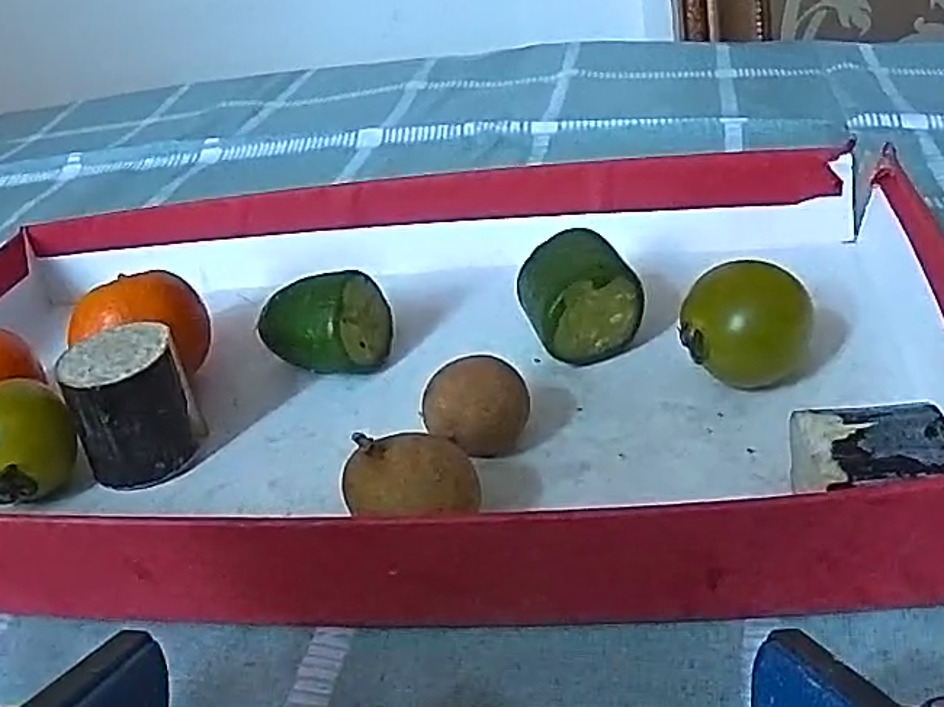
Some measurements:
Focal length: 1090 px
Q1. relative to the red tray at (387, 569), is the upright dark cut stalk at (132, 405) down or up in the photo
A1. up

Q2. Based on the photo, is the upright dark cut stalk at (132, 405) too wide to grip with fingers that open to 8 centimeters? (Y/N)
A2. N

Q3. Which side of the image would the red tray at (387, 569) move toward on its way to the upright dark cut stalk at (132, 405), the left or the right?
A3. left

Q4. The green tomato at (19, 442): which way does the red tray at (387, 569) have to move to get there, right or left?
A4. left

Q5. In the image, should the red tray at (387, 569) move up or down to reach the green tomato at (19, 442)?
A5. up

